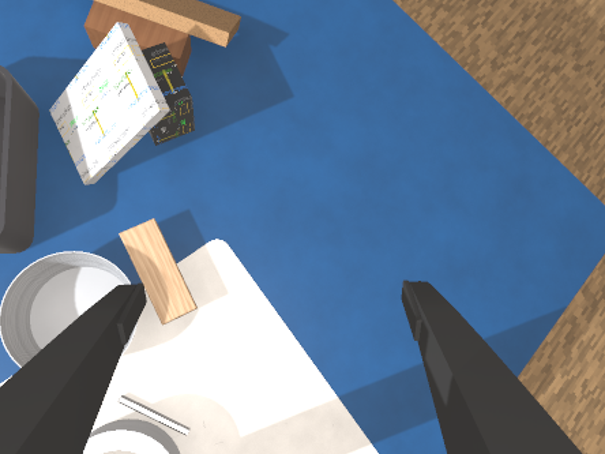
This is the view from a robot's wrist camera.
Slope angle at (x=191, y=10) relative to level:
42°
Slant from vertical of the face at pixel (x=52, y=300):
90°
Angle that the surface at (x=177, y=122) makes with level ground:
90°
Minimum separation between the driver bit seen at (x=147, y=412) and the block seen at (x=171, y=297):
76 mm
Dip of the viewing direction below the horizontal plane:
75°
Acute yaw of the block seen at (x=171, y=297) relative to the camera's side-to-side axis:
63°
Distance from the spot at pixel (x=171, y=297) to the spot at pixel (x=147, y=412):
113 mm
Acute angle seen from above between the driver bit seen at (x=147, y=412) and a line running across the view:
27°
